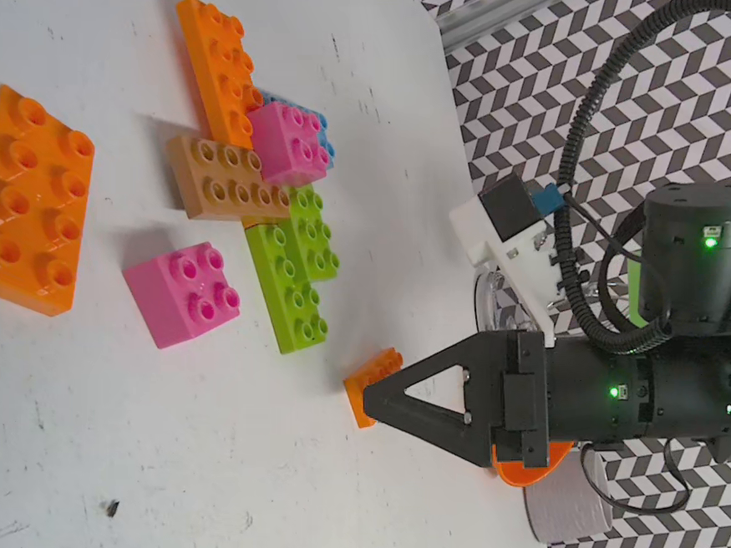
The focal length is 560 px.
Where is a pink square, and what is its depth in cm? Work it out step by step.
Location: (185, 297)
Opposite edges: (141, 311), (224, 277)
Apparent size = √((224 - 141)² + (311 - 277)²) = 90 px
True size ≈ 3.6 cm
Distance = focal length × true size / apparent size = 560 × 3.6 / 90 = 22.4 cm
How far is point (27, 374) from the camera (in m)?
0.180
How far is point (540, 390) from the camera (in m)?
0.277
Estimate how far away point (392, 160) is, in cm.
50.0
